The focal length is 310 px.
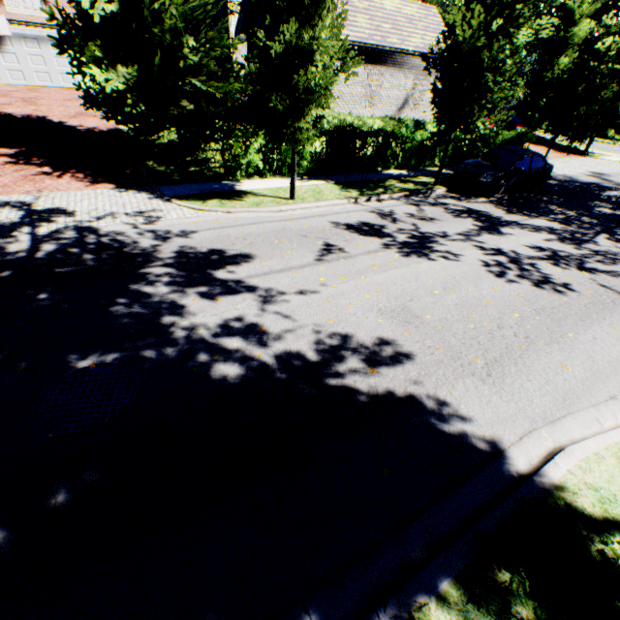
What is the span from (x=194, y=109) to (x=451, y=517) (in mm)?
14164

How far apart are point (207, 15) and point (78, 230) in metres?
8.46

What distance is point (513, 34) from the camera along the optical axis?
373 inches

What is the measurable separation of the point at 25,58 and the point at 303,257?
94.0 ft

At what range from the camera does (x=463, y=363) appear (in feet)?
16.3

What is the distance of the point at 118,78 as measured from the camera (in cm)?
899

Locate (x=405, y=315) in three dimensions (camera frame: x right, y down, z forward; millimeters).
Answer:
(1814, 101, 5895)

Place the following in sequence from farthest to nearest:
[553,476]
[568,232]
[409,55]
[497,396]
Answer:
1. [409,55]
2. [568,232]
3. [497,396]
4. [553,476]

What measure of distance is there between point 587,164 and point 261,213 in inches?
987

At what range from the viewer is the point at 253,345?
493 cm

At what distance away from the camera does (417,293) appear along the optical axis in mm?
6555

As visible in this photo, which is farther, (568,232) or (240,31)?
(240,31)

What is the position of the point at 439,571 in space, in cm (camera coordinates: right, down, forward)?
(114, 229, 272)

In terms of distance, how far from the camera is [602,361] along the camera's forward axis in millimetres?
5219

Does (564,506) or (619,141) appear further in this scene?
(619,141)

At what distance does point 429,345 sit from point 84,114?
2058 centimetres

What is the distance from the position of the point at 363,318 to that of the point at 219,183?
28.3 ft

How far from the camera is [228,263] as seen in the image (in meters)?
6.95

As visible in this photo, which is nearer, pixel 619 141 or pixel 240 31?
pixel 240 31

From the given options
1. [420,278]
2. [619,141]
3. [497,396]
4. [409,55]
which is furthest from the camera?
[619,141]

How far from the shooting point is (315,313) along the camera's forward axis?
5727 mm

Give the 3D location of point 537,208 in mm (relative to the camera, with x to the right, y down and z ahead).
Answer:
(8954, -3990, 12219)

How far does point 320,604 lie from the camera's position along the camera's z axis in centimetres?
258
